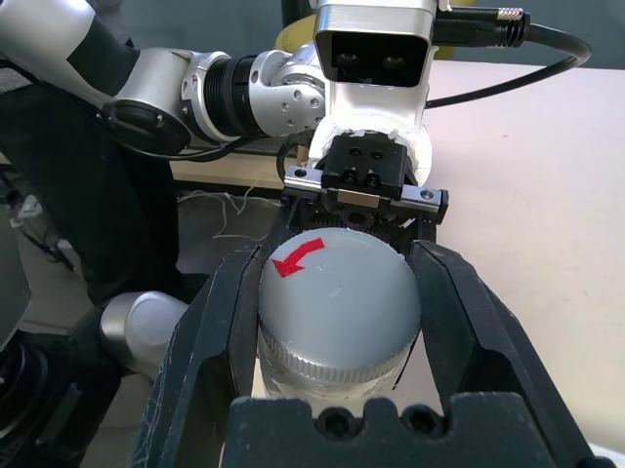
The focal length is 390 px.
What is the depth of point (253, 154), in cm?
151.7
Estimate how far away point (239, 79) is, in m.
0.279
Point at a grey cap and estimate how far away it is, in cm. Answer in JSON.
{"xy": [339, 306], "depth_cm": 11.8}
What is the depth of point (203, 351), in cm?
7.8
